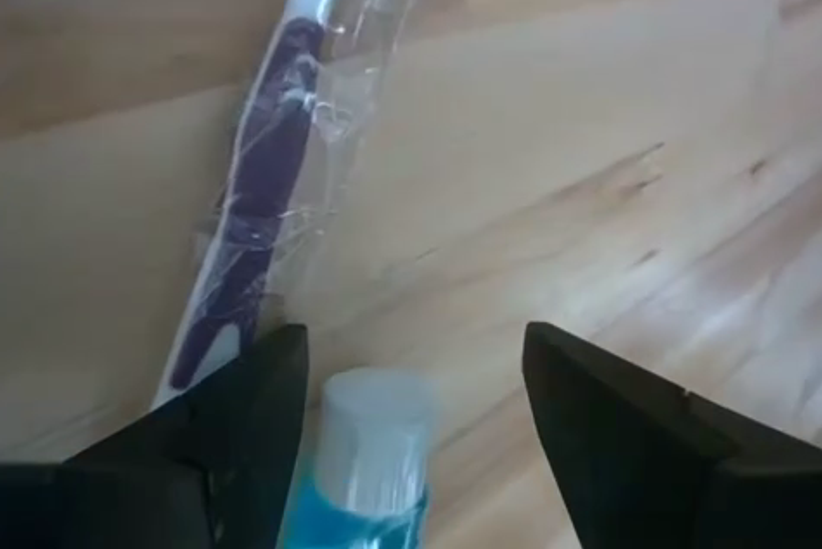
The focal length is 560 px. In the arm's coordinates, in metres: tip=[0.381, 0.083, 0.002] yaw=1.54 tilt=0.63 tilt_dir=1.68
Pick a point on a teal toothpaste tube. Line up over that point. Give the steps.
Teal toothpaste tube: at (371, 456)
Going straight down, the gripper lands at: (389, 326)
Error right in the picture ≈ -0.015 m
Error up in the picture ≈ -0.016 m
Picture right, in the arm's axes = (cos(yaw), sin(yaw)) = (cos(1.54), sin(1.54)) = (0.031, 1.000)
Picture up, in the arm's axes = (-sin(yaw), cos(yaw)) = (-1.000, 0.031)
Move = error right · picture right + error up · picture up = -0.015 · (0.031, 1.000) + (-0.016) · (-1.000, 0.031) = (0.016, -0.015) m
Goal = tip + move = (0.381, 0.083) + (0.016, -0.015) = (0.397, 0.068) m
Length of the move = √(0.016² + (-0.015)²) = 0.022 m
Already lined up (within 0.02 m)? 0.022 ≥ 0.02, so no
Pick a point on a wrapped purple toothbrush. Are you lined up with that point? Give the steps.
Wrapped purple toothbrush: at (250, 231)
Going straight down, the gripper lands at: (389, 326)
Error right in the picture ≈ -0.030 m
Error up in the picture ≈ 0.025 m
Picture right, in the arm's axes = (cos(yaw), sin(yaw)) = (cos(1.54), sin(1.54)) = (0.031, 1.000)
Picture up, in the arm's axes = (-sin(yaw), cos(yaw)) = (-1.000, 0.031)
Move = error right · picture right + error up · picture up = -0.030 · (0.031, 1.000) + 0.025 · (-1.000, 0.031) = (-0.026, -0.029) m
Goal = tip + move = (0.381, 0.083) + (-0.026, -0.029) = (0.355, 0.054) m
Length of the move = √((-0.026)² + (-0.029)²) = 0.039 m
Lined up (within 0.02 m)? 0.039 ≥ 0.02, so no
